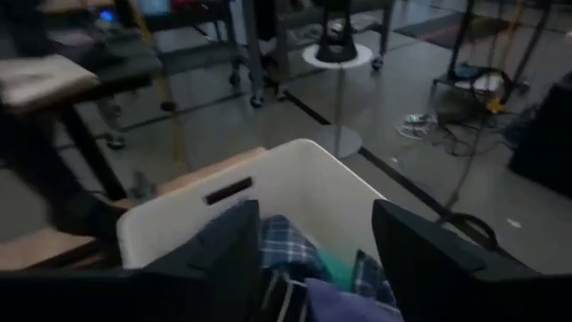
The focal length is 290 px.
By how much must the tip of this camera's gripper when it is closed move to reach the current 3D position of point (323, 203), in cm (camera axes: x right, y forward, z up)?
(5.1, 37.2, -5.0)

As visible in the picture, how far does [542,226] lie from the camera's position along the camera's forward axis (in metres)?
1.433

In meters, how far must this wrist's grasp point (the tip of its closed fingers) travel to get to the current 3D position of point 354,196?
0.318

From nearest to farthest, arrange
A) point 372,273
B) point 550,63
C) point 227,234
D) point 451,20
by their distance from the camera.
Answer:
point 227,234 → point 372,273 → point 550,63 → point 451,20

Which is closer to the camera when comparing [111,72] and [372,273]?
[372,273]

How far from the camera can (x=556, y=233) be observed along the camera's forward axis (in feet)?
4.604

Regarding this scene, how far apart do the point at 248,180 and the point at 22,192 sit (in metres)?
2.070

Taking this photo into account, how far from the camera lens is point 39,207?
167.0 centimetres

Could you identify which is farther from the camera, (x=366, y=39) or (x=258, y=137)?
(x=366, y=39)

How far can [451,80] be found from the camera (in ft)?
7.703

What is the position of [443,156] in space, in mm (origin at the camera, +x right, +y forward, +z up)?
(1012, 1859, 41)

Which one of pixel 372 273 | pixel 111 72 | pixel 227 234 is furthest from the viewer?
pixel 111 72

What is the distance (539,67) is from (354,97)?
1731 millimetres

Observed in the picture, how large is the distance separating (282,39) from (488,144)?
1.632m

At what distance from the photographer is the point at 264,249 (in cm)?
37.2

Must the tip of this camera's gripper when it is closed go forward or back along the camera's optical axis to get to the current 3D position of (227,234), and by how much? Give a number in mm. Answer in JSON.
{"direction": "back", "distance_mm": 33}

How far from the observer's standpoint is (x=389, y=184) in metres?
1.712

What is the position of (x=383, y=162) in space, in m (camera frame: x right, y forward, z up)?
(0.622, 1.856, 0.000)

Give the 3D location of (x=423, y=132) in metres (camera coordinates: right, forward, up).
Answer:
(0.968, 2.047, 0.210)

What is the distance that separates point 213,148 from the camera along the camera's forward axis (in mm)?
2035

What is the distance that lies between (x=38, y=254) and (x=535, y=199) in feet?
6.919

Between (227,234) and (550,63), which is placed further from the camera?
(550,63)

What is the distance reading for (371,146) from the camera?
1983 millimetres

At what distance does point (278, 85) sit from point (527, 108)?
1868 millimetres

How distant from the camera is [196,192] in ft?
1.326

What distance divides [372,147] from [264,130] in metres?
0.790

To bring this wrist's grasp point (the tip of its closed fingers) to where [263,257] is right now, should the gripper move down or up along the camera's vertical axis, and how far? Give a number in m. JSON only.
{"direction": "down", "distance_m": 0.099}
